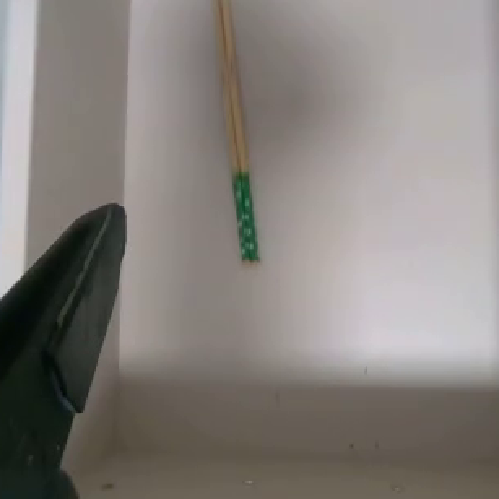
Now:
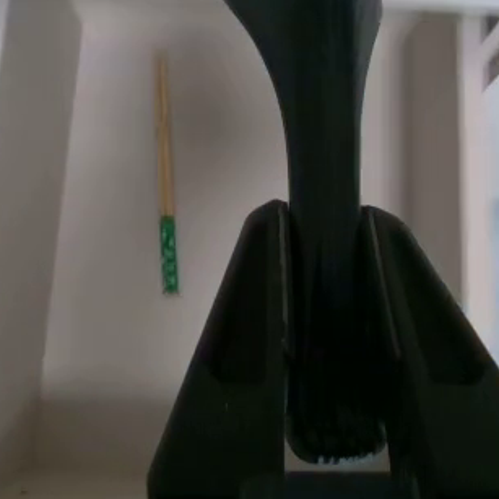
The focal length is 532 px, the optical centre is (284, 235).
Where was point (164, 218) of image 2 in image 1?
[238, 176]
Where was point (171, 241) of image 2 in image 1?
[247, 201]
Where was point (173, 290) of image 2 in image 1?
[252, 257]
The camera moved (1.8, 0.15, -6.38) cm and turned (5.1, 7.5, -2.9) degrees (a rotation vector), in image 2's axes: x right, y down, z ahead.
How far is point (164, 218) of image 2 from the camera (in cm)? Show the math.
In image 1: (238, 176)
Lens distortion: small
With the camera's turn undone = (238, 176) rotated by (-5.1, -7.5, 2.9) degrees = (169, 219)
Shift in x = 169 - 164 = 5 px, too small to triangulate
Depth ≈ 50.7 cm
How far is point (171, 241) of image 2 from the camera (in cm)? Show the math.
In image 1: (247, 201)
Lens distortion: small
With the camera's turn undone = (247, 201) rotated by (-5.1, -7.5, 2.9) degrees = (177, 245)
Shift in x = 177 - 171 = 6 px, too small to triangulate
Depth ≈ 50.5 cm
